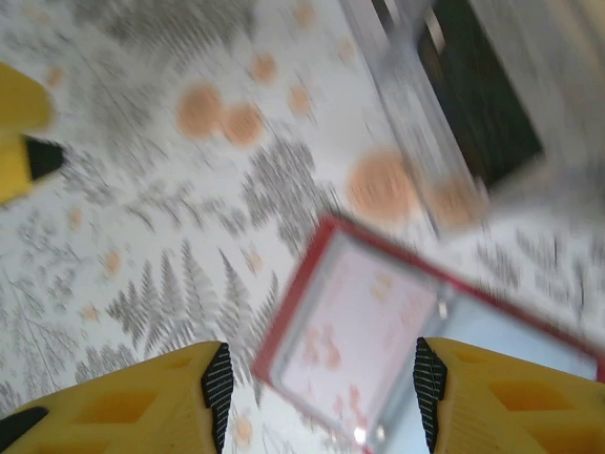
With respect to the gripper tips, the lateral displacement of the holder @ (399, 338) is 0.04 m to the right.
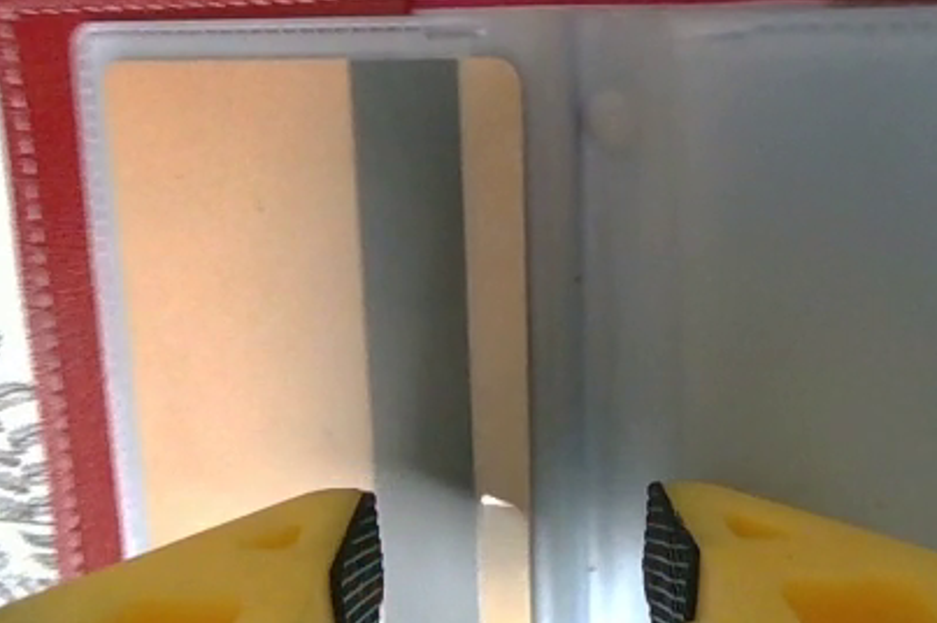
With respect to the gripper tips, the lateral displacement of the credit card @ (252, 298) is 0.03 m to the left.
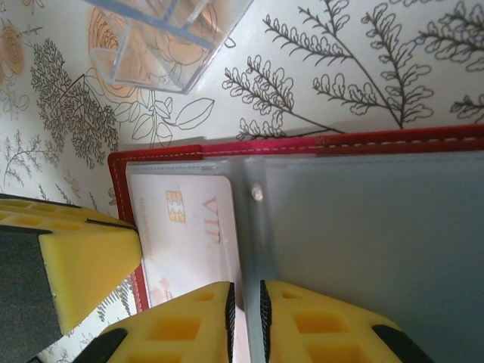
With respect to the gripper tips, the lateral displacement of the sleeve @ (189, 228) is 0.02 m to the left.
